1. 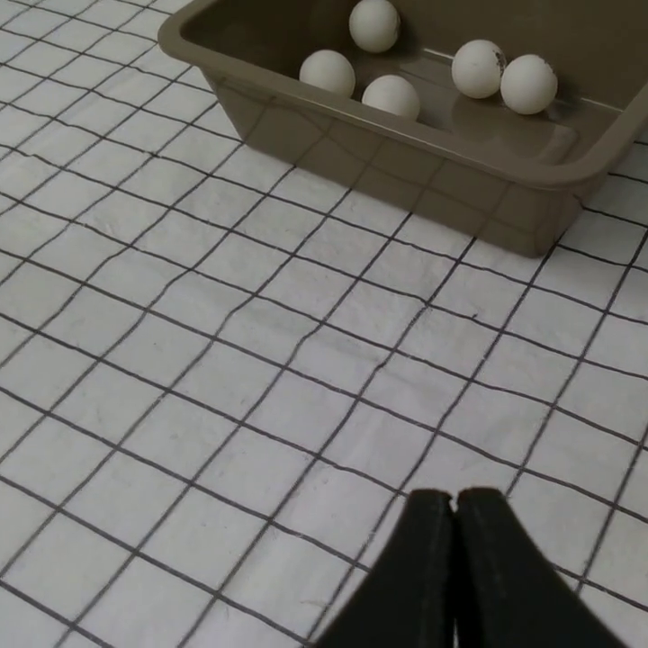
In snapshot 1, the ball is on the right.
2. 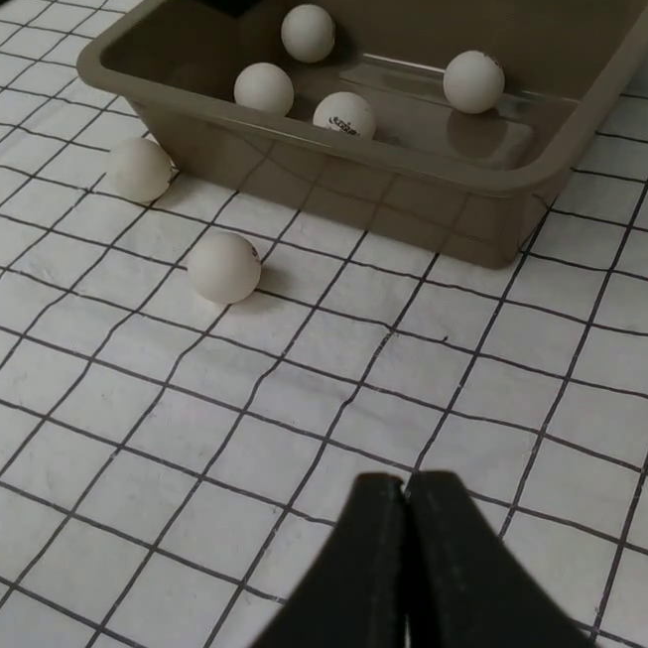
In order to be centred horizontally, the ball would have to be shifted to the left.
